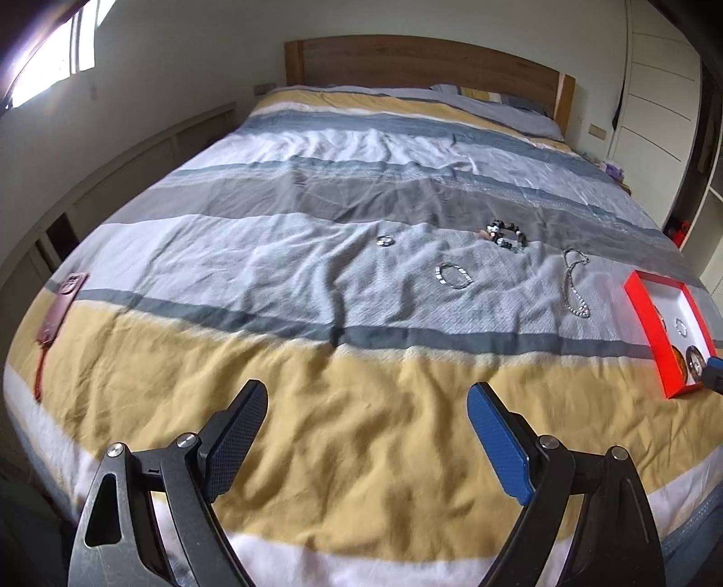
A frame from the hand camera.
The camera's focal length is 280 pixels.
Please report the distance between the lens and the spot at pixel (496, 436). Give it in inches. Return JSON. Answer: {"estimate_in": 3.3}
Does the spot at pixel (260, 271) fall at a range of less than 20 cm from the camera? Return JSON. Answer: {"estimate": false}
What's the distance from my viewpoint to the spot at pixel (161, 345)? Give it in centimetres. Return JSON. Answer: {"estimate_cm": 22.7}
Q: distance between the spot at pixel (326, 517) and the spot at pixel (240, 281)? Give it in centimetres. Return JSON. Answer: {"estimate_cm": 24.7}
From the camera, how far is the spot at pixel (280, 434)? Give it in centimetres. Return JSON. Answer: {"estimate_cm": 18.3}
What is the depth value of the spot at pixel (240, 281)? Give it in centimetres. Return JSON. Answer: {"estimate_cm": 28.6}
